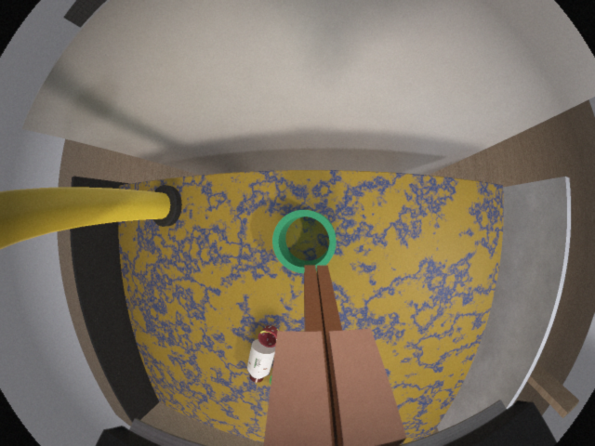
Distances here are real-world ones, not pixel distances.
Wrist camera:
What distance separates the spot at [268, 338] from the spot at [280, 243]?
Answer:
20.4 centimeters
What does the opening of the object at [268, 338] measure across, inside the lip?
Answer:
3.2 centimeters
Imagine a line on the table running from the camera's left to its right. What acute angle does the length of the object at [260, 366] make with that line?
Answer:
76°
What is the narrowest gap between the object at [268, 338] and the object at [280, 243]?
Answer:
13.4 centimeters
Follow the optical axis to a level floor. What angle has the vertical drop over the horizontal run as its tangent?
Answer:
80°
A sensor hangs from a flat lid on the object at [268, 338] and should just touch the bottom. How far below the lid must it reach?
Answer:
2.0 centimeters
